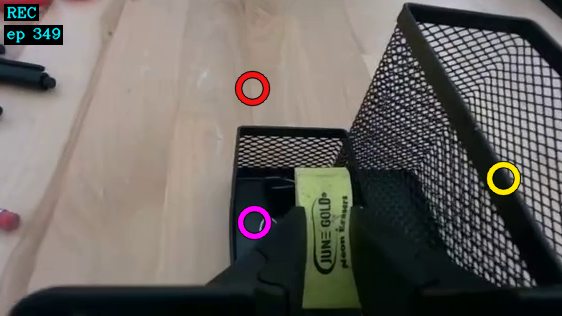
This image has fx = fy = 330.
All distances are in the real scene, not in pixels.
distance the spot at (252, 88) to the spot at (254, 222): 0.10m
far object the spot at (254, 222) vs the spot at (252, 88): the spot at (252, 88)
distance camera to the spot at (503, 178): 0.08m
